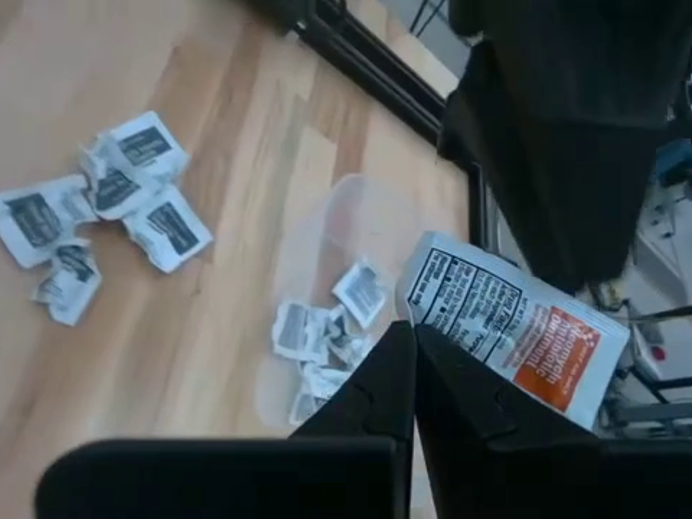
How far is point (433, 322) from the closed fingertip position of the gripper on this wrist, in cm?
0.9

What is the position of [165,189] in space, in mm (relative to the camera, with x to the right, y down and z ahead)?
(-128, -50, 338)

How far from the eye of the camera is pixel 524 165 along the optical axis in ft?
0.41

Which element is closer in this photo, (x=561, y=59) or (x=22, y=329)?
(x=561, y=59)

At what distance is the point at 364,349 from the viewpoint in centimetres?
40.7

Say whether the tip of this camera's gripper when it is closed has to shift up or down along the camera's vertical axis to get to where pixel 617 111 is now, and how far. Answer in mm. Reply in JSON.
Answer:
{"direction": "up", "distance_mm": 51}

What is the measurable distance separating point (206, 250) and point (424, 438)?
0.29 metres

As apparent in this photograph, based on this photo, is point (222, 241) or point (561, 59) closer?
point (561, 59)

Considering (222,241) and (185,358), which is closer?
(185,358)

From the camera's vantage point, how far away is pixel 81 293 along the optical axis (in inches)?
11.23

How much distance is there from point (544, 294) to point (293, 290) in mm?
294

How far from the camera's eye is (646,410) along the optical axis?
2791 millimetres

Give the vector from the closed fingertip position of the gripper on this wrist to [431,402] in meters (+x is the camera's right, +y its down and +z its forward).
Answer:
(0.000, 0.006, -0.027)

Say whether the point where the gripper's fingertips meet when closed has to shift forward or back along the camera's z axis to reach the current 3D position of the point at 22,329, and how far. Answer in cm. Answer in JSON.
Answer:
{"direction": "forward", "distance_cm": 15.3}

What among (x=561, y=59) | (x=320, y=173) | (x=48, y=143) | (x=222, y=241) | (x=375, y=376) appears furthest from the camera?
(x=320, y=173)

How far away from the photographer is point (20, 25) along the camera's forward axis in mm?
315

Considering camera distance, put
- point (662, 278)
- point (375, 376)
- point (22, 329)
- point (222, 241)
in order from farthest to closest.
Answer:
point (662, 278), point (222, 241), point (22, 329), point (375, 376)

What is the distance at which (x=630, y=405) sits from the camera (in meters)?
2.90

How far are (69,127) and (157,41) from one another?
116 mm

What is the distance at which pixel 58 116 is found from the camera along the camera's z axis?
31.2 cm

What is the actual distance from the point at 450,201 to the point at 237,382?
38.6cm

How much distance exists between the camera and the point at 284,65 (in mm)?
476

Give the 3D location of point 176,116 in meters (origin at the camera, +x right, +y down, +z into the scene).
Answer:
(-0.132, -0.112, 0.372)

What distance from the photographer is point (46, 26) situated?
325 mm

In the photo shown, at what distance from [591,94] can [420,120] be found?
20.40 inches

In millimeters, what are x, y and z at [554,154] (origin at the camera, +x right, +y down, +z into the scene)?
(48, -24, 105)

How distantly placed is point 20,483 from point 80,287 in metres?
0.11
